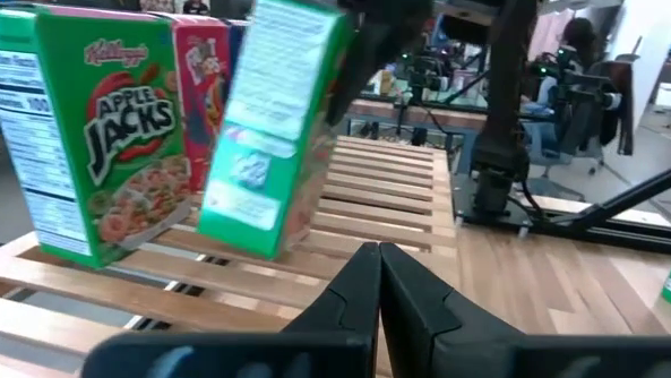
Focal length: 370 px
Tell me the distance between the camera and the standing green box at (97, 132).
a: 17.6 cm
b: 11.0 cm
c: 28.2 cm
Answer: a
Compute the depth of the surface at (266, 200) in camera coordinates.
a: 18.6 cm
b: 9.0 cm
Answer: a
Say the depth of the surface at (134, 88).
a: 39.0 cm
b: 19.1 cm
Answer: b
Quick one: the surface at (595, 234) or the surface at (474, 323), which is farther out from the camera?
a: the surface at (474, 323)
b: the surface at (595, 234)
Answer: b
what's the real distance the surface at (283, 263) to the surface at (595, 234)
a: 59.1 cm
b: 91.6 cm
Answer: a
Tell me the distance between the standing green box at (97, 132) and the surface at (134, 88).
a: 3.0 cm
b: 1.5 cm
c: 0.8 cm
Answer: a
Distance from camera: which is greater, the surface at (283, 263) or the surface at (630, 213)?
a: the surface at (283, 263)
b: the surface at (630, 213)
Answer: b
